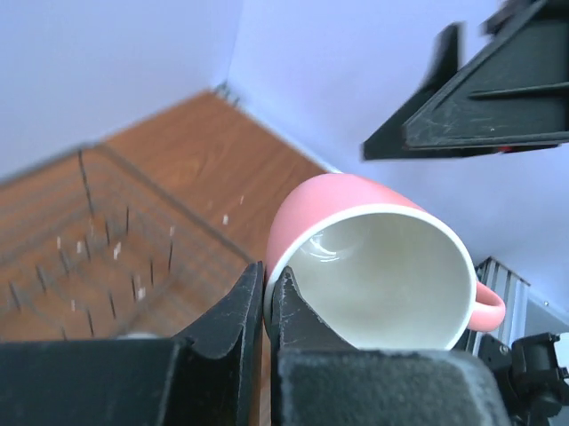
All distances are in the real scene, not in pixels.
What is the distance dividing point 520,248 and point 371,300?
26.59 inches

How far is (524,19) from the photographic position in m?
0.153

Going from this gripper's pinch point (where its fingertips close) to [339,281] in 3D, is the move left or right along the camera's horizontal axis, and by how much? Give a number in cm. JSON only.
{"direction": "right", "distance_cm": 3.5}

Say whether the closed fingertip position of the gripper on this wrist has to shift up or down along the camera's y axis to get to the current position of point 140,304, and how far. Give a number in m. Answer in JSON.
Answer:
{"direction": "down", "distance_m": 0.095}

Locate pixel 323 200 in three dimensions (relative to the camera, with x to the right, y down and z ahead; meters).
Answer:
(0.013, -0.006, 0.138)

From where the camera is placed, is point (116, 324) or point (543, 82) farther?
point (116, 324)

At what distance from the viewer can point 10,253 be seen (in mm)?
447

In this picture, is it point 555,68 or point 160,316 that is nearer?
point 555,68

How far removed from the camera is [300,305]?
0.323ft

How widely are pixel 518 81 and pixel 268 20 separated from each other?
2.218 ft

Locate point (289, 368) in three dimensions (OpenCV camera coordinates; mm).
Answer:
(0, 14, 32)

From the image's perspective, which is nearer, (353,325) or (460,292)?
(460,292)

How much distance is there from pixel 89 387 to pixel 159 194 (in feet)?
1.928

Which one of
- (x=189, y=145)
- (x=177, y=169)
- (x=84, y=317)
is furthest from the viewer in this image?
(x=189, y=145)

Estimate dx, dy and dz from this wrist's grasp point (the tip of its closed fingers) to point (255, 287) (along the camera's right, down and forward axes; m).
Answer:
(-0.003, -0.001, -0.035)

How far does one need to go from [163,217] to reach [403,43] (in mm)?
512

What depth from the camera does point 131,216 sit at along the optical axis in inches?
21.14

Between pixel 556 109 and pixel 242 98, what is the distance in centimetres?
78.0

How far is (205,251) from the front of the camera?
0.543 metres

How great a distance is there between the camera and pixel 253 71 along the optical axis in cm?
80.4

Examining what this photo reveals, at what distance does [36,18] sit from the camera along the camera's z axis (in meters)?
0.413

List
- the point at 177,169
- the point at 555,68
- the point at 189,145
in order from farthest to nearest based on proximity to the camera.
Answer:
1. the point at 189,145
2. the point at 177,169
3. the point at 555,68

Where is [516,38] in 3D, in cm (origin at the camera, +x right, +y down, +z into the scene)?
(10.4, -8.2, 15.7)

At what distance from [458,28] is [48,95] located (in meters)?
0.521

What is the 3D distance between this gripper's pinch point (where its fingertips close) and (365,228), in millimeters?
68

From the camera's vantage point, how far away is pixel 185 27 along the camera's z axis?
62.6cm

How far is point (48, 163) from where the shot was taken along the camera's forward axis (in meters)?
0.545
